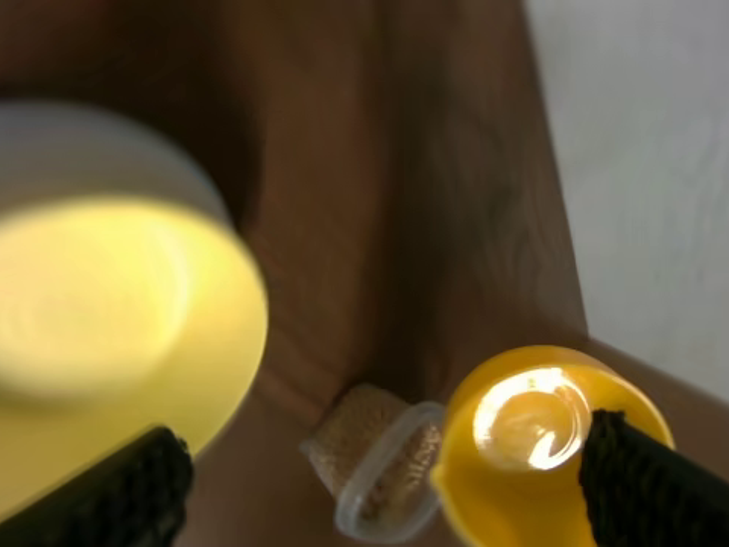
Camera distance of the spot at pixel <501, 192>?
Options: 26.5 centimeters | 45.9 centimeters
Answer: 45.9 centimeters
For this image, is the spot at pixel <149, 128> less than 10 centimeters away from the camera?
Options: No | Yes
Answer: No
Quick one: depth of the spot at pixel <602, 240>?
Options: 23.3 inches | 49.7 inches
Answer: 23.3 inches
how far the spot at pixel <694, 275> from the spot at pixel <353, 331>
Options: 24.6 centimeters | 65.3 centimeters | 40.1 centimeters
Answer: 40.1 centimeters
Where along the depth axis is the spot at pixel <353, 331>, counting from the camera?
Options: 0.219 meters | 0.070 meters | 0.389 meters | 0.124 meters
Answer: 0.389 meters
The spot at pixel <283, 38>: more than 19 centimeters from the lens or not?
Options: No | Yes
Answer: Yes
